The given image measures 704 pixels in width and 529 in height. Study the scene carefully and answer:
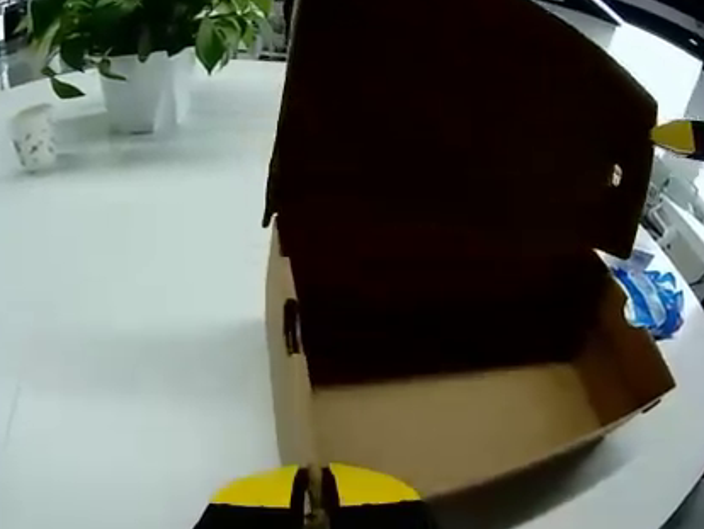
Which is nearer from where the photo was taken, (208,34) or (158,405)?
(158,405)

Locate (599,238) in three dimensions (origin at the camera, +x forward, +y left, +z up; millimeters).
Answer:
(254, -212, 28)

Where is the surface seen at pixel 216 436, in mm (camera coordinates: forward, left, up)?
(184, 79, -101)

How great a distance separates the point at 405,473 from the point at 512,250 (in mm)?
168

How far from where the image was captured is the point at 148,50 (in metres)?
0.34

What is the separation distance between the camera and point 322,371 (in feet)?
0.73

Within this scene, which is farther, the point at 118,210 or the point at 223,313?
the point at 118,210

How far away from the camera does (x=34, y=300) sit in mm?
209

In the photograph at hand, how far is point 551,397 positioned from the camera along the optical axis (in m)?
0.25

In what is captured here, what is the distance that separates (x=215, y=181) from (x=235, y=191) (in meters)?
0.03

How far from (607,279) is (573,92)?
0.547 feet

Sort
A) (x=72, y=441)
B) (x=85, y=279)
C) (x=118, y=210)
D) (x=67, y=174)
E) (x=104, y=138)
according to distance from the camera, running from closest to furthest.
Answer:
1. (x=72, y=441)
2. (x=85, y=279)
3. (x=118, y=210)
4. (x=67, y=174)
5. (x=104, y=138)

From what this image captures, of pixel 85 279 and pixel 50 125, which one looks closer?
pixel 85 279

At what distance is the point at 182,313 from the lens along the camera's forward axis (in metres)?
0.24

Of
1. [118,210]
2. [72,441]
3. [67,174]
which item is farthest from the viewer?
[67,174]

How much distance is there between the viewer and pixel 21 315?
7.67 inches

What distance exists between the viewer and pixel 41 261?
23.8 centimetres

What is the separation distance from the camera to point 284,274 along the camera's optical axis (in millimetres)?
160

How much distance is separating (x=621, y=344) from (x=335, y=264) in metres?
0.26

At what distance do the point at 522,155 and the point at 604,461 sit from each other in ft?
0.88

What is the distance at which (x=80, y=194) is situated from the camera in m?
0.32

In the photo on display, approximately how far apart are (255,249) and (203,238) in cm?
5.0

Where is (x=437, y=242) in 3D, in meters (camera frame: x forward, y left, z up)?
(0.229, -0.056, 0.015)
